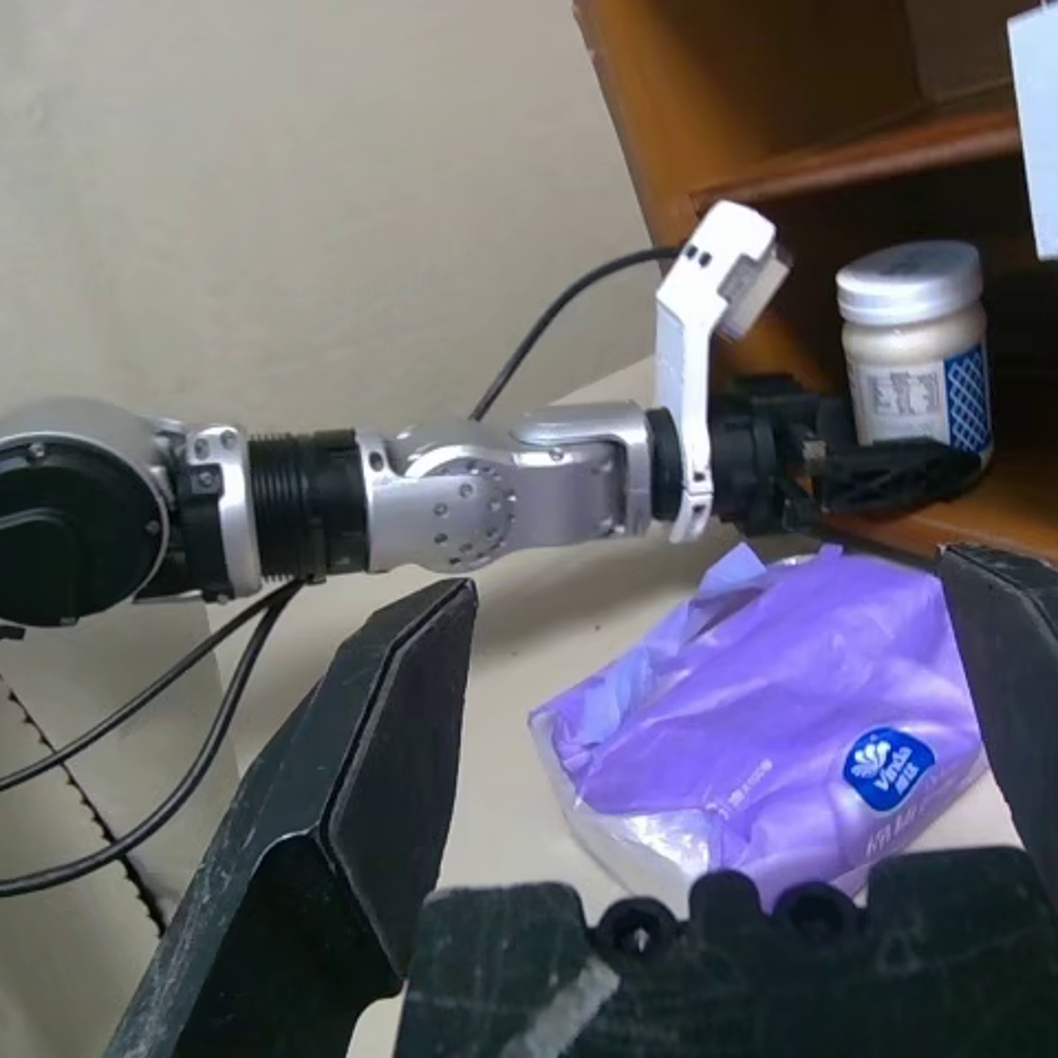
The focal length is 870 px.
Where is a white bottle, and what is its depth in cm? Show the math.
Pixel: (909, 298)
Endpoints: (907, 245), (920, 434)
Apparent size = sqrt((920 - 907)^2 + (434 - 245)^2) = 189 px
Real size: about 7.9 cm
Depth = focal length * real size / apparent size = 870 * 7.9 / 189 = 36.4 cm
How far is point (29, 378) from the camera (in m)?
0.871
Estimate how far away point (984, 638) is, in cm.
9.7
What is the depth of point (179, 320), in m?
0.911
